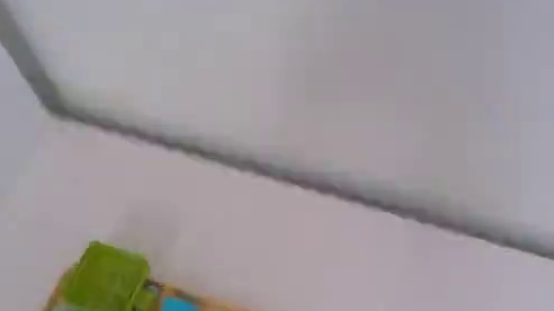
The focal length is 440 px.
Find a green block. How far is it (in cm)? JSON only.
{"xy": [109, 276], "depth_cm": 42.0}
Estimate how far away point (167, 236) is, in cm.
49.0
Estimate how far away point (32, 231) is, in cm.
50.0
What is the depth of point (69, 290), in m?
0.415
